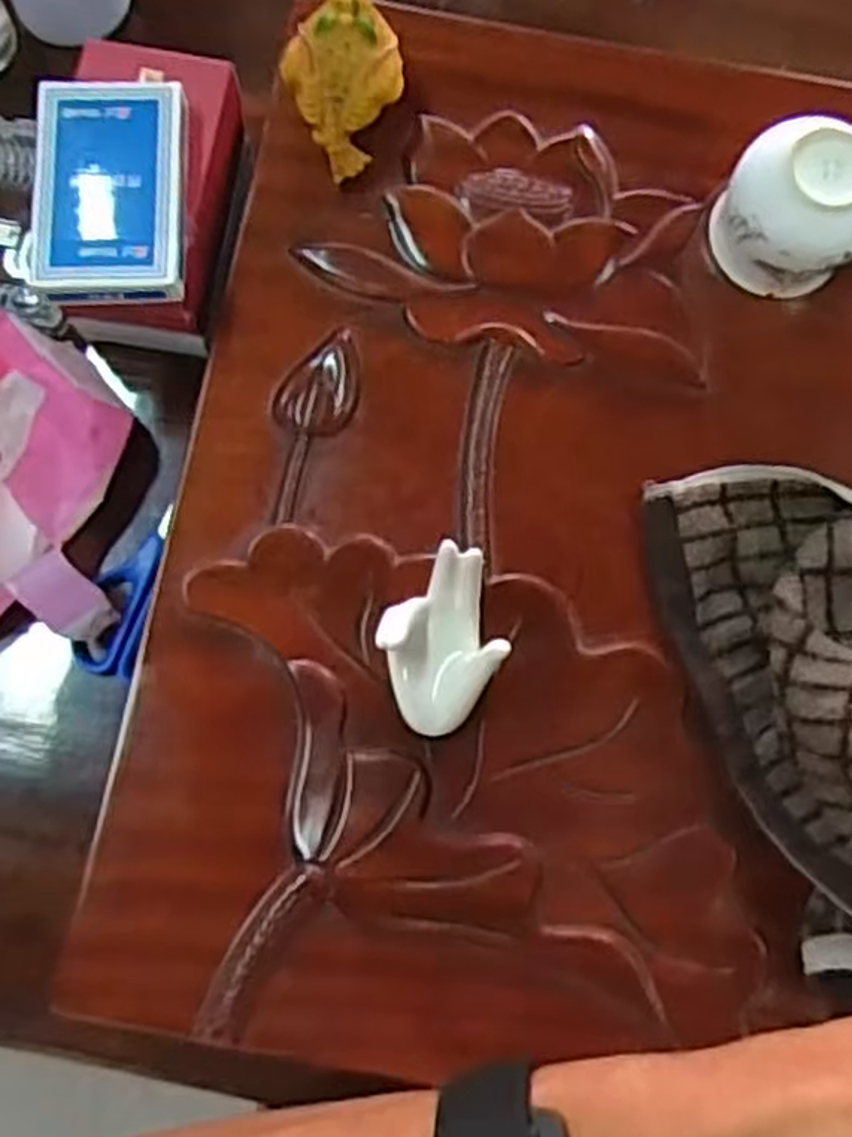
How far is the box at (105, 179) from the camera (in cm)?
46.4
